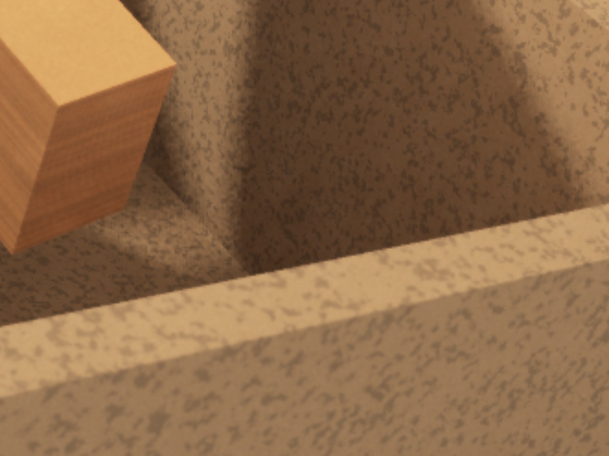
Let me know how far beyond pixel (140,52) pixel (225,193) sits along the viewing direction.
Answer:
0.148 meters more distance.
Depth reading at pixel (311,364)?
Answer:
That's 0.279 meters.
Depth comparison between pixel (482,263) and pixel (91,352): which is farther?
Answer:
Looks like pixel (482,263).
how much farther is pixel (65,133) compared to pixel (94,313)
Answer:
Around 0.073 meters deeper.
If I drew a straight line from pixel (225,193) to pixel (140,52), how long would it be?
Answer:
Straight line: 0.150 meters.
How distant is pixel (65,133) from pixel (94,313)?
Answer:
0.079 meters or so.
